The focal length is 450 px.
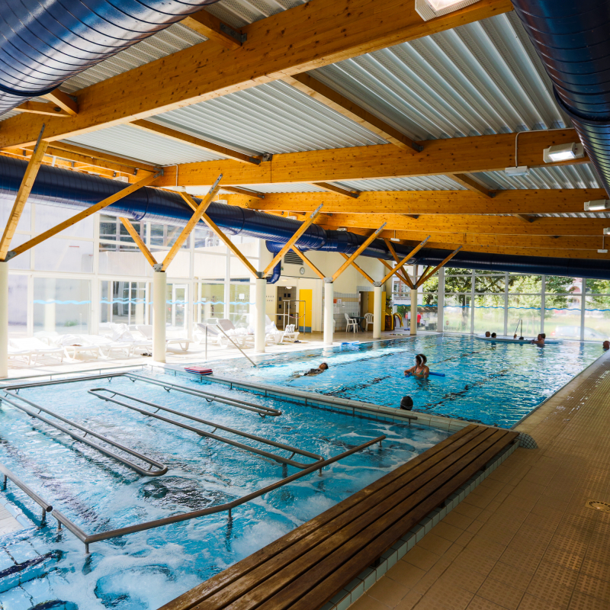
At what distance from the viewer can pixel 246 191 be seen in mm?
12188

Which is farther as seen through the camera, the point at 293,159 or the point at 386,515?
the point at 293,159

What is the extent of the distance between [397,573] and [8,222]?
7859 mm

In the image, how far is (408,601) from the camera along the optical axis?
8.22 ft

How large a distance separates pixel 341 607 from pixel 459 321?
73.3 feet

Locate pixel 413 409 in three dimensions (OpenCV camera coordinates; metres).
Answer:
(1.81, 1.74, 7.53)

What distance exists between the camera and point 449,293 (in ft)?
77.4

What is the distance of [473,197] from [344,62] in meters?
6.32

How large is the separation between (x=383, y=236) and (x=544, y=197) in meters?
9.17

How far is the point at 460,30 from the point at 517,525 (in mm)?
4020

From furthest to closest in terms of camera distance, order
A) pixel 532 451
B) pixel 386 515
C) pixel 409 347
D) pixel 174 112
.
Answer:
1. pixel 409 347
2. pixel 174 112
3. pixel 532 451
4. pixel 386 515

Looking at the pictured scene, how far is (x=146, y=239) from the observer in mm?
14672

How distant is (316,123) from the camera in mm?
6418

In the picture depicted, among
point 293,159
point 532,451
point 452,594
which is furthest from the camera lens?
point 293,159

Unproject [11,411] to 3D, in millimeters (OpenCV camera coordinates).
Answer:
(-4431, 1608, 6840)

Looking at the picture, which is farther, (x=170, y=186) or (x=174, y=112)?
(x=170, y=186)

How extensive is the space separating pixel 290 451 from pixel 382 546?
2.58 metres

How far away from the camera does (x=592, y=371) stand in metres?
11.1

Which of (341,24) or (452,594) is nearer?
(452,594)

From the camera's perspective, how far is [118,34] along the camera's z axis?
2.30m

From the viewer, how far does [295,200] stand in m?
12.2

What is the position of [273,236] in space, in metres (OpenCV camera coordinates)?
(-0.91, -1.96, 12.98)

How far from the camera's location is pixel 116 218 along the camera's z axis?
1336 centimetres
